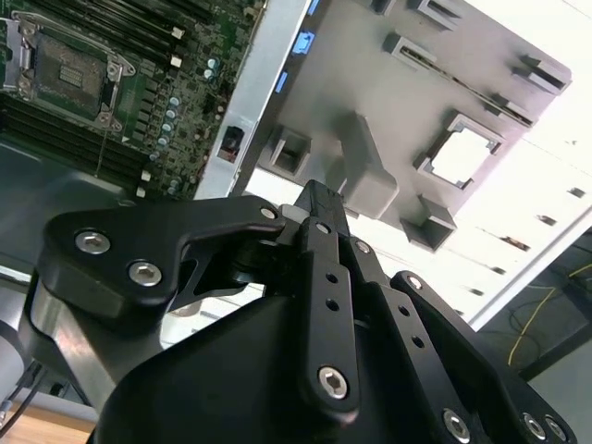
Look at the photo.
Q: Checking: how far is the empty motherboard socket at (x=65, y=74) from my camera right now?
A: roughly 319 millimetres
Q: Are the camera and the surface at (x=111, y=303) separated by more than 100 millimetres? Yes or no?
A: no
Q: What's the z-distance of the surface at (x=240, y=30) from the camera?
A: roughly 298 millimetres
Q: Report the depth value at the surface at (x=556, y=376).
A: roughly 1710 millimetres
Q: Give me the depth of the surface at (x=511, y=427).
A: roughly 77 millimetres
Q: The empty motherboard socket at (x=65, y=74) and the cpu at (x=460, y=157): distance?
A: roughly 367 millimetres
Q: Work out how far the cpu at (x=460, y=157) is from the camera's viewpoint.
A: roughly 346 millimetres
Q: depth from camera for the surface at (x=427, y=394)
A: roughly 69 millimetres
